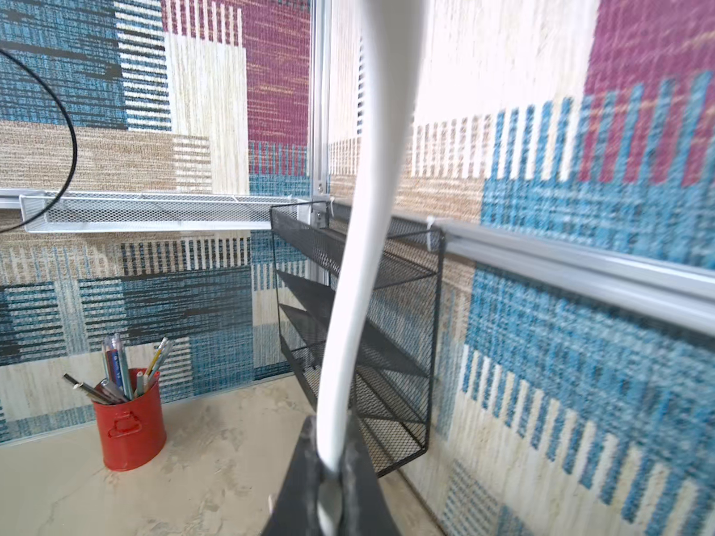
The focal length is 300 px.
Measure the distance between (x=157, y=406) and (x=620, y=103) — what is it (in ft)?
2.182

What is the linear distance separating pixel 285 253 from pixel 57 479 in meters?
0.528

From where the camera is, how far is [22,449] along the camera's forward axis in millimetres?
461

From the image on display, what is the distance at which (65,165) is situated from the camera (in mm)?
468

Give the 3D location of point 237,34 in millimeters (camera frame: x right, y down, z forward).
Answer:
(-232, -416, 550)

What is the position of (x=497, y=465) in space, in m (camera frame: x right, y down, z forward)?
(0.160, 0.215, 0.372)

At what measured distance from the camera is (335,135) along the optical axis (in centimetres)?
62.9

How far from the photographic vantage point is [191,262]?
0.609 meters

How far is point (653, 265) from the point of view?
220 millimetres

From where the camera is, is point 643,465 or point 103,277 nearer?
point 643,465

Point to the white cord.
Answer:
(369, 232)

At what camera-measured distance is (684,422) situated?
23.9 cm

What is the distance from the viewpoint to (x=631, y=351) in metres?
0.259

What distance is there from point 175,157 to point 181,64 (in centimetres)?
15.3

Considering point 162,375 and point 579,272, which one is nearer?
point 579,272

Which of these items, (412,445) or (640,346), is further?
(412,445)

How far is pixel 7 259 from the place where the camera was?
1.511ft

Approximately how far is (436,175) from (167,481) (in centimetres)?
57.8
